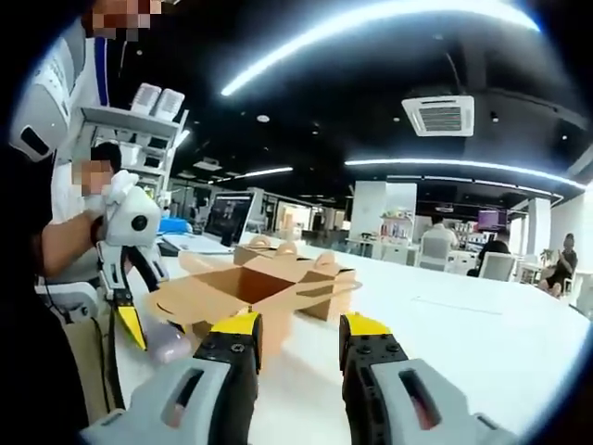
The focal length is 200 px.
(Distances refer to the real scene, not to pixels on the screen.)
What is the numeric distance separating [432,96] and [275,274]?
7.827ft

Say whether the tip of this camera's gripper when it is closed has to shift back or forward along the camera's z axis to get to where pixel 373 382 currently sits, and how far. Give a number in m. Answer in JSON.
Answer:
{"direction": "back", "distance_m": 0.082}

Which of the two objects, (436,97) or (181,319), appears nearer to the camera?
(181,319)

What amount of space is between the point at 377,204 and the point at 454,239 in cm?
291.0

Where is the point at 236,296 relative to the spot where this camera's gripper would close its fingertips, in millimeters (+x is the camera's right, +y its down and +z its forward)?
(-112, 58, 152)

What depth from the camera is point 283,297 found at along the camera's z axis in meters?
0.20

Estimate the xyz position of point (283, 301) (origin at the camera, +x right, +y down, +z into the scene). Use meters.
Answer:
(-0.017, 0.080, 0.190)

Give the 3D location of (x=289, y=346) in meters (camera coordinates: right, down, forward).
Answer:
(-0.015, 0.159, 0.219)

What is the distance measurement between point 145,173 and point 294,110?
235.8 centimetres

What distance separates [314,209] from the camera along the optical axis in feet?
17.63

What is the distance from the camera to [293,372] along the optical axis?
0.549ft

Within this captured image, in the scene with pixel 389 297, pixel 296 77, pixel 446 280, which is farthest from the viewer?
pixel 296 77

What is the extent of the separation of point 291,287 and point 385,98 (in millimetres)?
2685

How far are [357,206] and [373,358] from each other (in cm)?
547.0

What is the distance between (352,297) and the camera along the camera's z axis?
437 mm

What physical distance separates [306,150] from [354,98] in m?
2.14

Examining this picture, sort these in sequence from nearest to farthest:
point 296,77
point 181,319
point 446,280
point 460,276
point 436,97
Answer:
1. point 181,319
2. point 446,280
3. point 460,276
4. point 436,97
5. point 296,77

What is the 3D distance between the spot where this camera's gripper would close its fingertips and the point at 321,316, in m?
0.21

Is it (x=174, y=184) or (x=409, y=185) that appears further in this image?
(x=174, y=184)

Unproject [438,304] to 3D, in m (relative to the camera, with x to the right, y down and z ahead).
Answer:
(0.355, 0.208, 0.380)

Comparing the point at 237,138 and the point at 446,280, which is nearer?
the point at 446,280

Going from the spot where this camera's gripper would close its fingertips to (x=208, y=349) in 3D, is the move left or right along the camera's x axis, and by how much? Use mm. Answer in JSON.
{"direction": "left", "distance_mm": 49}

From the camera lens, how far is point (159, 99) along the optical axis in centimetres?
152.3

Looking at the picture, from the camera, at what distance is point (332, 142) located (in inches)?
142.74

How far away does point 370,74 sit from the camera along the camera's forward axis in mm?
1640

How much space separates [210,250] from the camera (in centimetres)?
66.2

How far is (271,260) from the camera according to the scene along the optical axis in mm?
319
